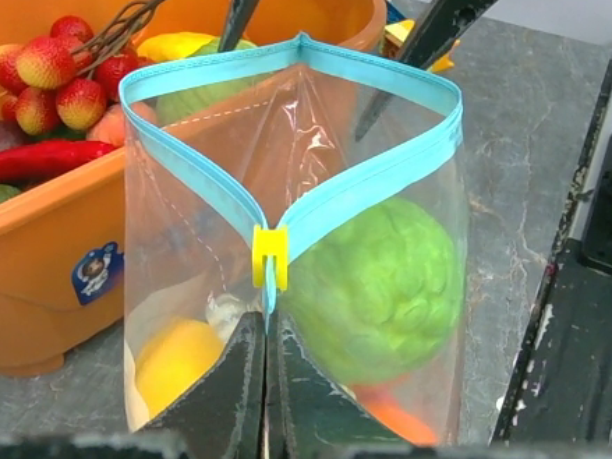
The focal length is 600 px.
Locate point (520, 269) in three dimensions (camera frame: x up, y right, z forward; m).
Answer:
(-0.033, 0.170, 0.488)

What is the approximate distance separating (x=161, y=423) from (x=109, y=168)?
24.0cm

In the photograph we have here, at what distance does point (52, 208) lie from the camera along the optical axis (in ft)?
0.956

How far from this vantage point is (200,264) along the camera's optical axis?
194 millimetres

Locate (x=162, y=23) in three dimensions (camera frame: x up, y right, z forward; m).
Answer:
(0.199, -0.139, 0.579)

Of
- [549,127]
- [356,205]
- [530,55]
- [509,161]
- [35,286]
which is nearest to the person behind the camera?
[356,205]

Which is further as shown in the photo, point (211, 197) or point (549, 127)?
point (549, 127)

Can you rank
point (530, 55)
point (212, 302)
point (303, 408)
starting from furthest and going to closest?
point (530, 55), point (212, 302), point (303, 408)

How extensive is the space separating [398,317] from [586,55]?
63.8 cm

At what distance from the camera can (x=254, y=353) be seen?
4.48 inches

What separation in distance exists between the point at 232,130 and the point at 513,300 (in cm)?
28.6

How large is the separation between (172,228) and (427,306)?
9.2 cm

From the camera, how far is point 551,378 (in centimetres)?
42.1

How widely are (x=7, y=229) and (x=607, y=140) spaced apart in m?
0.553

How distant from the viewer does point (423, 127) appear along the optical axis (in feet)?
0.853

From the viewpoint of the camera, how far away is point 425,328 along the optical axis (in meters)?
0.209

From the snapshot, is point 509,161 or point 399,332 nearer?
point 399,332

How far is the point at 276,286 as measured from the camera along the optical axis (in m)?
0.140

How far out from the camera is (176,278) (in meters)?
0.206

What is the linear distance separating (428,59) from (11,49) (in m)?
0.341

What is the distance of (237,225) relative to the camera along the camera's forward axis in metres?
0.163

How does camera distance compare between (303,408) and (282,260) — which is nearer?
(303,408)

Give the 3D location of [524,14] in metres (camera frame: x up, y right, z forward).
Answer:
(0.268, 0.273, 0.776)
